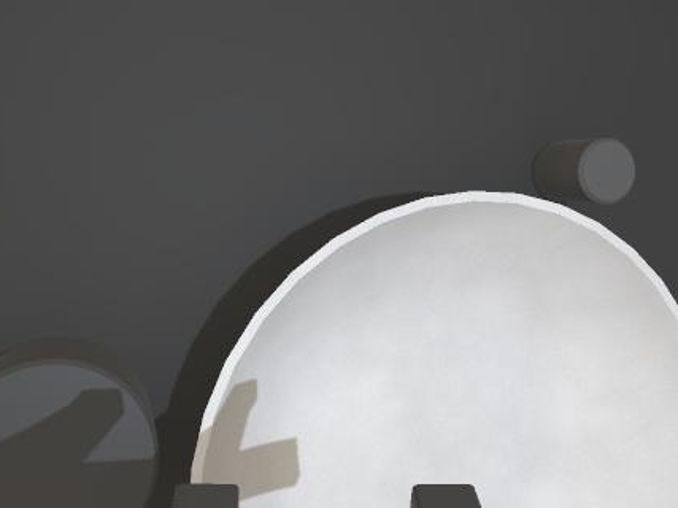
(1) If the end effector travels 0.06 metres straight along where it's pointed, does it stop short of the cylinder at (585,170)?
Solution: yes
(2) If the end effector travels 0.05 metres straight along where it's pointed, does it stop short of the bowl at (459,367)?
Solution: yes
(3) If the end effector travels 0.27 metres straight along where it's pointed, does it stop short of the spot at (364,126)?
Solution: no
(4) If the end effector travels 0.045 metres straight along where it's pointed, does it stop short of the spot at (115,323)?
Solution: yes
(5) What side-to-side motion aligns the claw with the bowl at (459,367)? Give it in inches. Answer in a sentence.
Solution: The lateral offset of the bowl at (459,367) from the gripper fingertips is 2.2 inches right.
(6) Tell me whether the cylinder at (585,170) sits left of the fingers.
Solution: no
